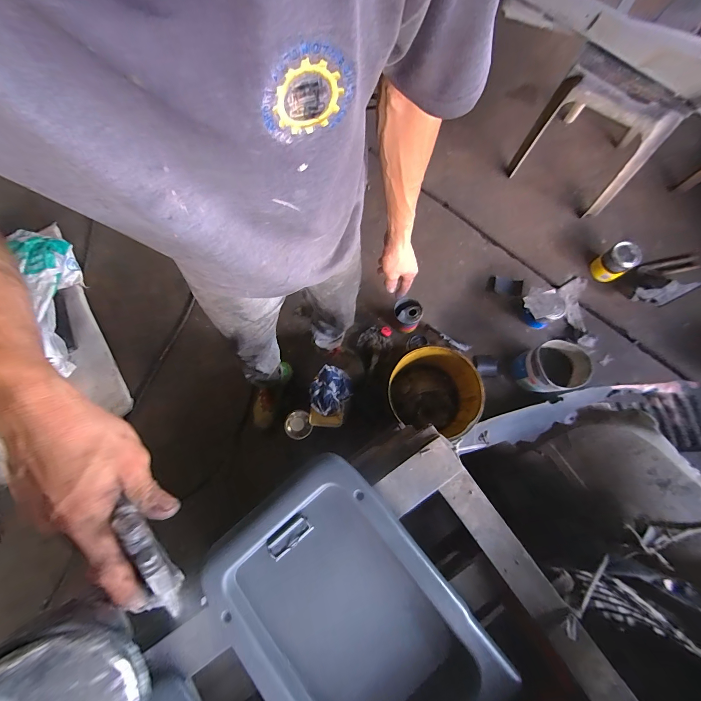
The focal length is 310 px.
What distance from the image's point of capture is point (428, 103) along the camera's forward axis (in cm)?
28.5

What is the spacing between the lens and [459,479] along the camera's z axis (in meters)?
0.516

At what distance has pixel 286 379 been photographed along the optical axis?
1.213 m

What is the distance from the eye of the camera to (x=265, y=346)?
0.818 metres

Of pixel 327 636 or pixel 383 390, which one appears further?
pixel 383 390

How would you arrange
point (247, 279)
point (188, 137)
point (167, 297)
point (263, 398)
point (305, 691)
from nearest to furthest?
1. point (188, 137)
2. point (247, 279)
3. point (305, 691)
4. point (263, 398)
5. point (167, 297)

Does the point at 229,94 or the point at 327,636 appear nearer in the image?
the point at 229,94

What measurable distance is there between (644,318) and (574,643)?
118.1 cm

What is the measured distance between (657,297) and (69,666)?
1.620 meters

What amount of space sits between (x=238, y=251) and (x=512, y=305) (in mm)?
1168

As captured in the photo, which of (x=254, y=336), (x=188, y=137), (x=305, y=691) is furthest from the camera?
(x=254, y=336)

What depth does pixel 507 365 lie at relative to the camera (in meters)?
1.147

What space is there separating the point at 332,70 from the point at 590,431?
0.640 meters

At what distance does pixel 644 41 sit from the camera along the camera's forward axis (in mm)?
950

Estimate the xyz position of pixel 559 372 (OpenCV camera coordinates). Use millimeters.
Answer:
(692, 73, 1031)

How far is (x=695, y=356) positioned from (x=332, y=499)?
140.4 cm

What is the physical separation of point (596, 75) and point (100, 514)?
1.502m

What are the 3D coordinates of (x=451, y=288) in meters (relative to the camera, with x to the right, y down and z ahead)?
(0.418, -0.254, 1.285)

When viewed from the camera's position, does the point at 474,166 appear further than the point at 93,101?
Yes

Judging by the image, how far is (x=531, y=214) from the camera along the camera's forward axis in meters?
1.291

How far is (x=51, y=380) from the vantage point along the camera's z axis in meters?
0.216

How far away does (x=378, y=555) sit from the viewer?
0.488 metres

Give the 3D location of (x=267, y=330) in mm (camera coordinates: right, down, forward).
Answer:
(-205, -48, 765)
